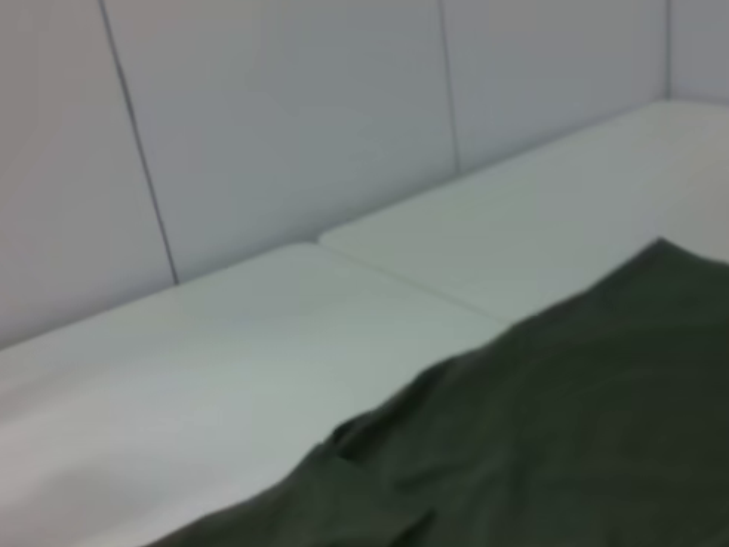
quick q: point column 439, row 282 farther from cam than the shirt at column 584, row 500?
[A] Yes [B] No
[A]
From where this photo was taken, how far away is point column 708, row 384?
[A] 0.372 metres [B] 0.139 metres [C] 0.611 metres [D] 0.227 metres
[C]
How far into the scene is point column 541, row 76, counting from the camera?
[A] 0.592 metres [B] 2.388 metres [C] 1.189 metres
[C]
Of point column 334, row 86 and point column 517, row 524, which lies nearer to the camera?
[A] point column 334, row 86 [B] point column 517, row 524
[B]
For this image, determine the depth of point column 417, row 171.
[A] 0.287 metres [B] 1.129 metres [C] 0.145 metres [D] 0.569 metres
[B]
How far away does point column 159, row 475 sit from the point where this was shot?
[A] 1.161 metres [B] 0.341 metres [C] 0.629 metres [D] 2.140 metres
[C]
